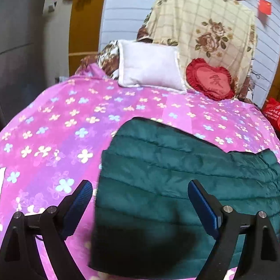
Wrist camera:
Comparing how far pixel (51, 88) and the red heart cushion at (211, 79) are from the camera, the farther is the red heart cushion at (211, 79).
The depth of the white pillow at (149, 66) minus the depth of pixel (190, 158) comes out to 49.8 centimeters.
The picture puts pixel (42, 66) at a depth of 110.1 centimeters.
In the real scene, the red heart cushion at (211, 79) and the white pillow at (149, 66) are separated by 52.7 centimeters, point to point.
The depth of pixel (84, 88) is 58.1 centimeters.
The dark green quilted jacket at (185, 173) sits 18.9 centimeters from the camera.
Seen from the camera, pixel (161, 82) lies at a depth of 73.1 centimeters.
